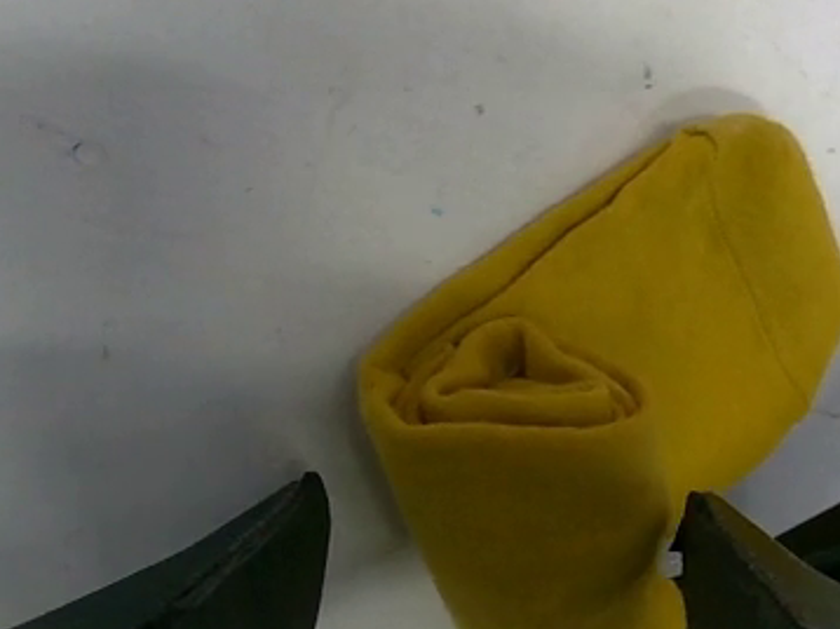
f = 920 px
forward distance from the fingertips along the gripper's axis to the mustard yellow sock: 3.0cm
the mustard yellow sock offset from gripper (L/R): right 1.9cm
